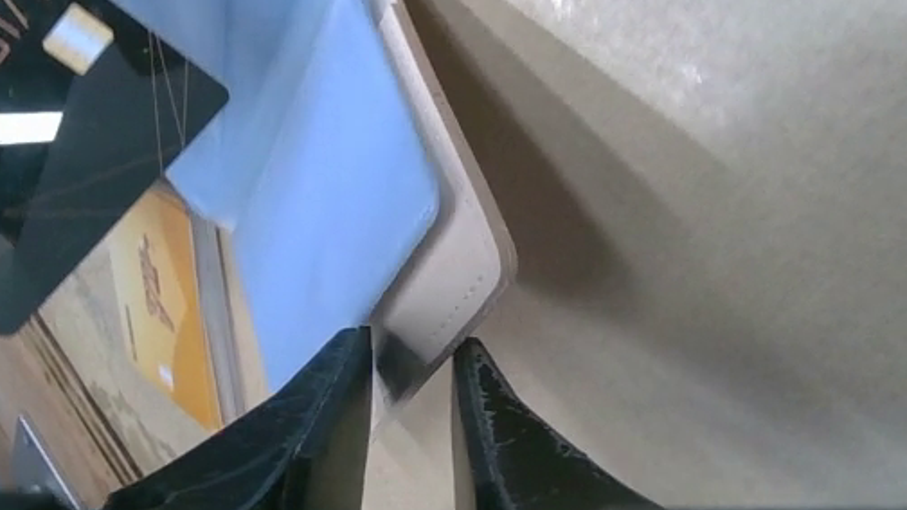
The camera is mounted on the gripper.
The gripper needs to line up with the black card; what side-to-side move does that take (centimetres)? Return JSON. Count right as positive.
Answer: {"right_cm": -6.3}
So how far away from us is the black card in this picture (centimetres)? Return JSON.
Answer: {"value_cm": 14.2}
